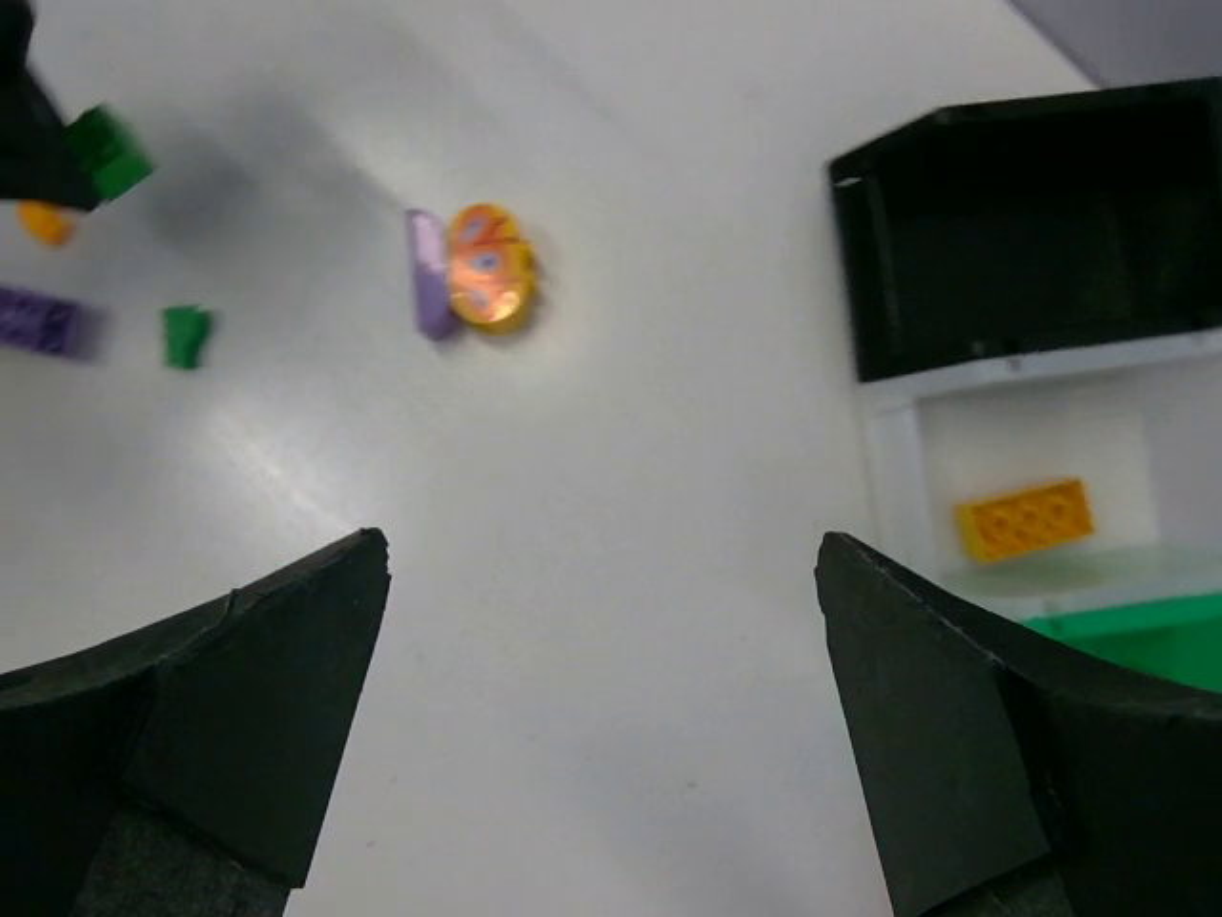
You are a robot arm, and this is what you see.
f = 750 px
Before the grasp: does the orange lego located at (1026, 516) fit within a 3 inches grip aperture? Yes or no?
yes
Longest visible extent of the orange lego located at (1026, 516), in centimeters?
7.0
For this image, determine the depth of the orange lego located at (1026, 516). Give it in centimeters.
40.0
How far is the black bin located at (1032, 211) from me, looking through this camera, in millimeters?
424
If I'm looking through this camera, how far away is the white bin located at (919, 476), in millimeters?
374
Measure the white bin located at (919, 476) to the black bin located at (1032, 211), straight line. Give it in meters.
0.179
